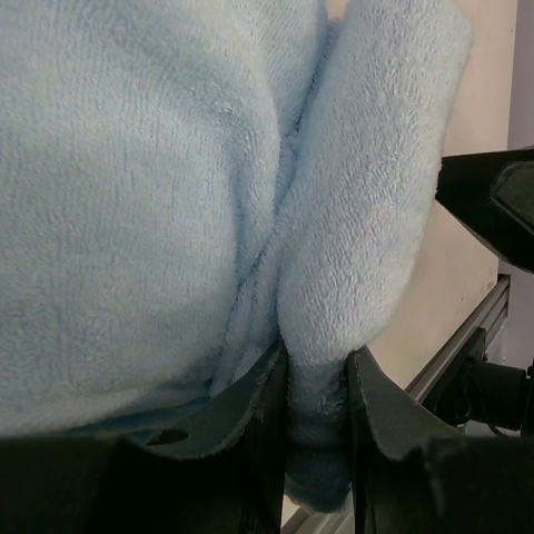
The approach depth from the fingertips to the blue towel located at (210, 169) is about 0.8 inches.
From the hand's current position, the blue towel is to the left.
